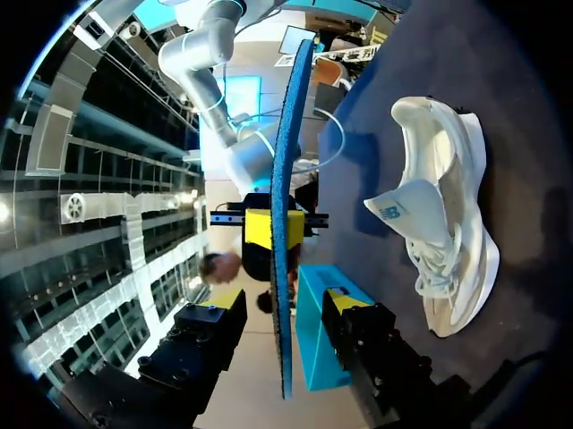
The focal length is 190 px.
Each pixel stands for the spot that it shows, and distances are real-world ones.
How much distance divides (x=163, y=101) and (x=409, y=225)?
5.977m

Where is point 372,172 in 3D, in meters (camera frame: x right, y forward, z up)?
(0.223, 0.436, 0.117)

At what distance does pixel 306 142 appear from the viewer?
6.702ft

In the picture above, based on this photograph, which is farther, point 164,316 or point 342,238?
point 164,316

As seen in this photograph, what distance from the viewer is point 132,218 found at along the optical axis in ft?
9.997

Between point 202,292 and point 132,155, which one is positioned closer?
point 132,155

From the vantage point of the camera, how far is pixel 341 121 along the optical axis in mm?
637

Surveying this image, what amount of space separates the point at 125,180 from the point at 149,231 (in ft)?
4.804

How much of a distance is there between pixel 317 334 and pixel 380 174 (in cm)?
65.6

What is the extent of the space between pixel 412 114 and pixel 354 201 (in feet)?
1.346

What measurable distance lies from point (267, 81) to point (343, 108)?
183.4cm

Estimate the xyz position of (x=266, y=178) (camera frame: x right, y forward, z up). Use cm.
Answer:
(-3.8, 37.5, 8.2)

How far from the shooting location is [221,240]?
244.7 cm

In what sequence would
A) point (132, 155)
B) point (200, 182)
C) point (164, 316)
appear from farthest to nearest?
1. point (200, 182)
2. point (164, 316)
3. point (132, 155)

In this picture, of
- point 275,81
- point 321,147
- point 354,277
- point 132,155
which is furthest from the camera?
point 132,155

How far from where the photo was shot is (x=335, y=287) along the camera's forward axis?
495 millimetres

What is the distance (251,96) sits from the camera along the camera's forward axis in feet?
5.299

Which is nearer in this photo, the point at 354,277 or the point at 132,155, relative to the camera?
the point at 354,277

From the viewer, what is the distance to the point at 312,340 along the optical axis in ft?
2.093

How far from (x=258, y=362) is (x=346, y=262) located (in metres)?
2.051

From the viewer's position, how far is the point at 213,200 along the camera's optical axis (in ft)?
7.625

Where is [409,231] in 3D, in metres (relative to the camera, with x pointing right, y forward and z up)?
(0.109, 0.140, -0.011)

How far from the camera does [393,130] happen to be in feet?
1.074
